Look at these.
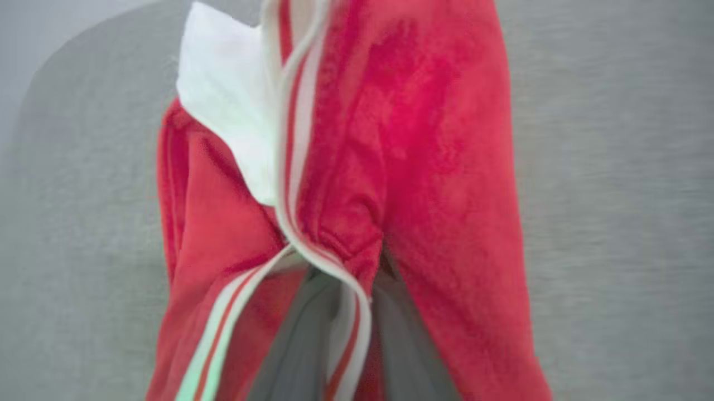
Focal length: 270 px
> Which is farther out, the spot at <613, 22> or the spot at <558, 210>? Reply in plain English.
It would be the spot at <613, 22>.
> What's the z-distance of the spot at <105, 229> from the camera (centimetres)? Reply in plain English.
The spot at <105, 229> sits about 13.2 cm away.
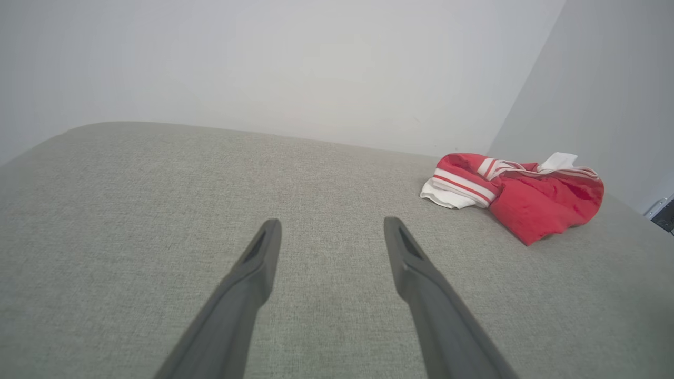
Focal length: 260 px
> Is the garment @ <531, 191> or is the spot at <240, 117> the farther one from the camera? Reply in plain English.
The spot at <240, 117> is deeper.
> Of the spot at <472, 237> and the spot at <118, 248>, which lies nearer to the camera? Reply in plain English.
I'd say the spot at <118, 248>.
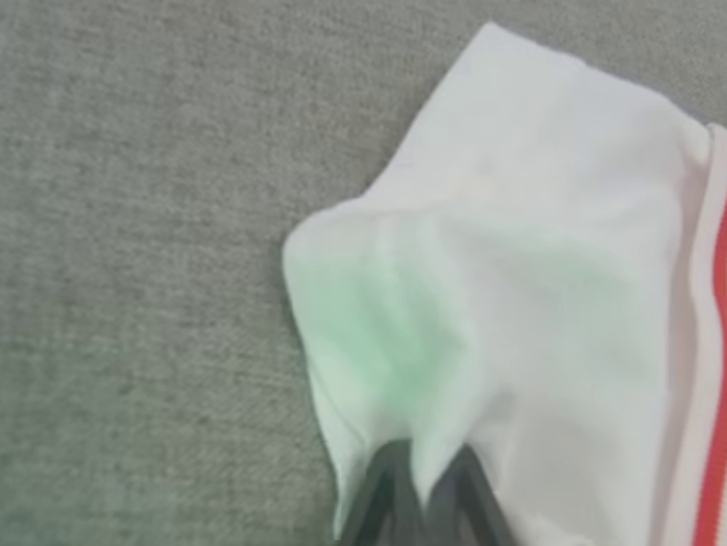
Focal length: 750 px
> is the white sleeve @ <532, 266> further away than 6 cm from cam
Yep.
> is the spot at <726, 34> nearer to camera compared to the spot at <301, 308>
Nope.
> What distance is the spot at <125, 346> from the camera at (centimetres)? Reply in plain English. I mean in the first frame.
I'd say 11.9 cm.
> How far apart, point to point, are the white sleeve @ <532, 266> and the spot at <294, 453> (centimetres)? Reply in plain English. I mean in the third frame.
Estimated: 4.6 cm.
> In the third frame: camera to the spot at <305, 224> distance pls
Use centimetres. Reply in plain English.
Estimated at 11.4 cm.
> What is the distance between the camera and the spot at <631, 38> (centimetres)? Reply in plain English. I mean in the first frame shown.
About 12.9 cm.
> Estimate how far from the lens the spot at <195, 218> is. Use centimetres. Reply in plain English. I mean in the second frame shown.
24.5 cm.
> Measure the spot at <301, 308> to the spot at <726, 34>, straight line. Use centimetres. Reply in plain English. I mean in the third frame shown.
Estimated: 15.3 cm.
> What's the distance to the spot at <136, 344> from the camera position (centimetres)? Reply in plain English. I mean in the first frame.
Somewhere near 11.8 cm.
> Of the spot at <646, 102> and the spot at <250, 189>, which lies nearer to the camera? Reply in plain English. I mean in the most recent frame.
The spot at <250, 189> is closer to the camera.
